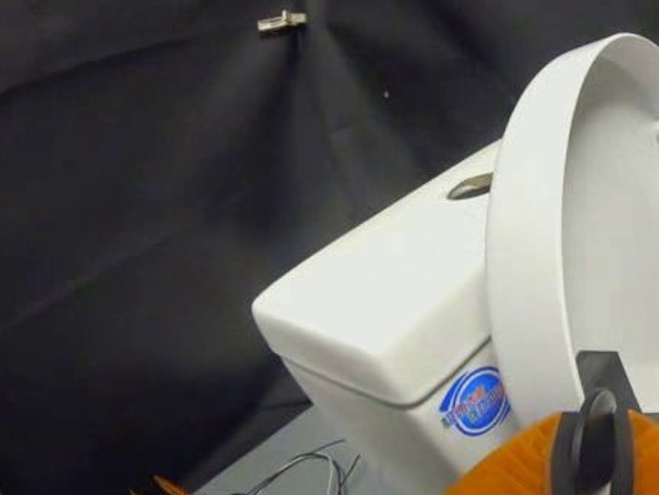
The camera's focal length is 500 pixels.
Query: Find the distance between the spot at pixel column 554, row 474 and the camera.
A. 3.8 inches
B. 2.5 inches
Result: A.
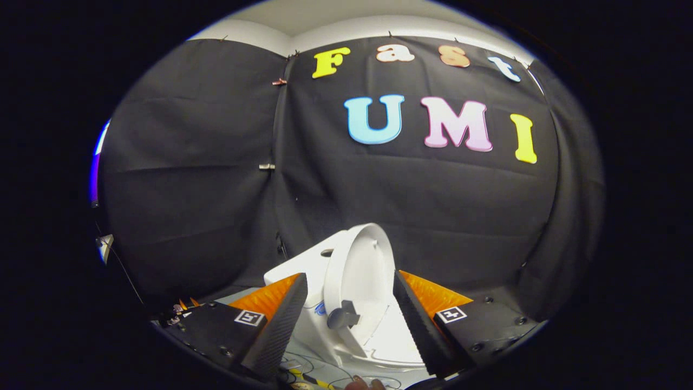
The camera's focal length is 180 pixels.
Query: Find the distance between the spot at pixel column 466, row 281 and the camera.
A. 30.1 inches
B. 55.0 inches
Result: A.
